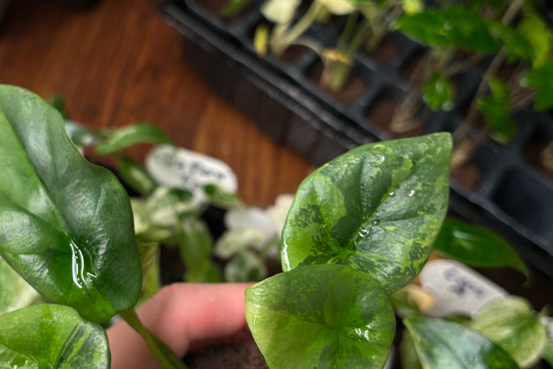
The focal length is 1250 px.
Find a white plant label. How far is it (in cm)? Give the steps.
Position in the image: (189, 170)
Edge pixels: (146, 159), (238, 182)
Apparent size = √((238 − 146)² + (182 − 159)²) = 95 px
True size ≈ 4.7 cm
Distance = focal length × true size ÷ apparent size = 1250 × 4.7 ÷ 95 = 61.8 cm
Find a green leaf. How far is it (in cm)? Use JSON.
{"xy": [56, 208], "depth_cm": 37.9}
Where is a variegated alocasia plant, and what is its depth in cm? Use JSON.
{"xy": [100, 278], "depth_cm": 37.6}
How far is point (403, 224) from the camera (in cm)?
37.4
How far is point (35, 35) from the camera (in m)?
0.780
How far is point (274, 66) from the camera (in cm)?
71.4
